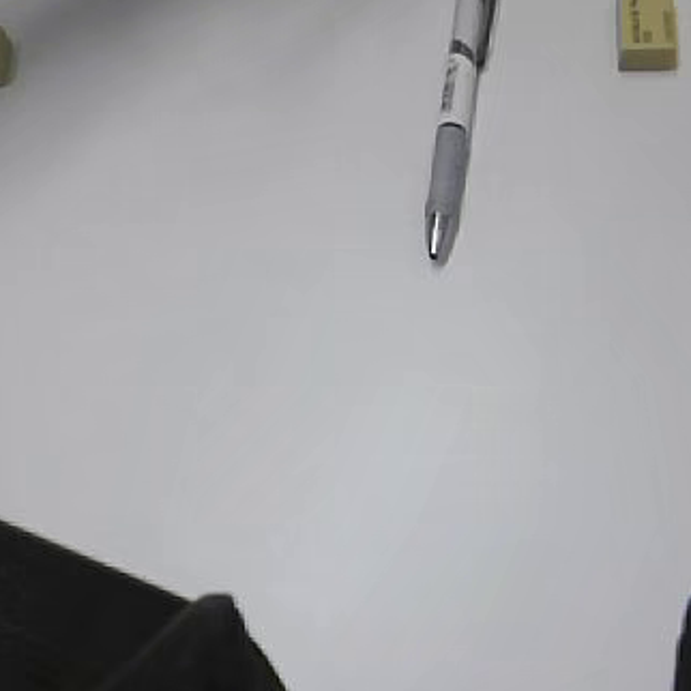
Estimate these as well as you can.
**What distance is the pen from the robot's fingertips? Give it in millimeters. A rough figure will do.**
303

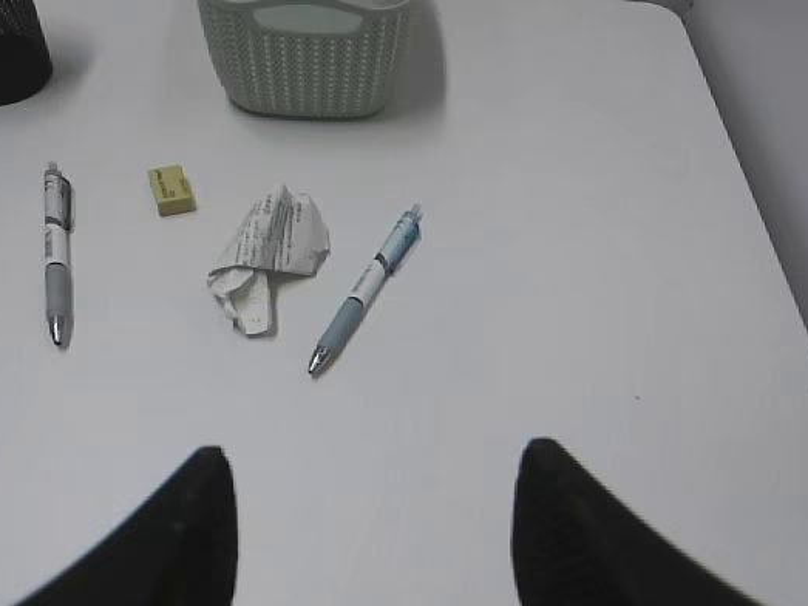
**What distance is the eraser at <170, 184> from the robot's fingertips? Give it in millimeters. A rough figure will do.**
396

